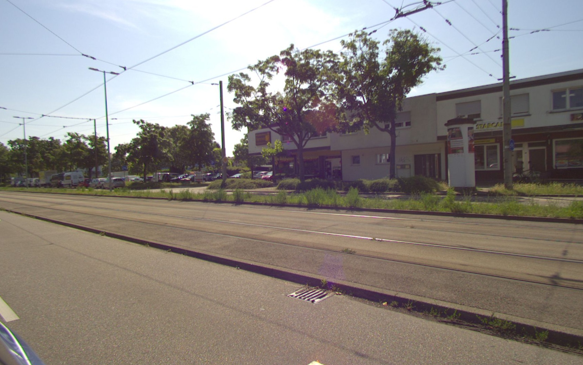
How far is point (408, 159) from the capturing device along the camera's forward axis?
30.4m

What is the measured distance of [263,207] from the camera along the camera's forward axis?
1445cm

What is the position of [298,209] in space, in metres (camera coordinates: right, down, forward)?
(0.28, 1.04, 13.28)

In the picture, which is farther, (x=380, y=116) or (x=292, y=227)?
(x=380, y=116)

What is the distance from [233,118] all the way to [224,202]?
10483mm

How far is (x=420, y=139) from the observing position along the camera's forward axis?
27548 mm

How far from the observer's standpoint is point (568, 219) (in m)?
8.22

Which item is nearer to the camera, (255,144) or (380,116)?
(380,116)

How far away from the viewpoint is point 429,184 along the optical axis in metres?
20.7

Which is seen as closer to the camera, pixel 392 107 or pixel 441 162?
pixel 392 107

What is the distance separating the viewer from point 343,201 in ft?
42.5

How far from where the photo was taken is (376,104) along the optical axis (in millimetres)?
21500

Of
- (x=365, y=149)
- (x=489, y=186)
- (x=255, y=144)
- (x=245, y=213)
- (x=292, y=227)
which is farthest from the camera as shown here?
(x=255, y=144)

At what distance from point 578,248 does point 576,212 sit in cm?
320

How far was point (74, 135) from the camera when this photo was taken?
192 feet

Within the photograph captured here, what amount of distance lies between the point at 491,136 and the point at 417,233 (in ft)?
71.7

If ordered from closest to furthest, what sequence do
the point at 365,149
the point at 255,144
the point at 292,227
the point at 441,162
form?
1. the point at 292,227
2. the point at 441,162
3. the point at 365,149
4. the point at 255,144

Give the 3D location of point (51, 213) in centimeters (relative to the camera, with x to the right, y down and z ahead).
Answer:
(-1110, 139, 1565)

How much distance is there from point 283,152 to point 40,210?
21.6 metres

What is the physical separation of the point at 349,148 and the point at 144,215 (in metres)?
22.0

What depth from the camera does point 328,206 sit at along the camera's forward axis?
12738 mm

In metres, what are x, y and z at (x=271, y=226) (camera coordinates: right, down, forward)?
(-0.58, 1.20, 9.66)

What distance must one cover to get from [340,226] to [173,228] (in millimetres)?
4889
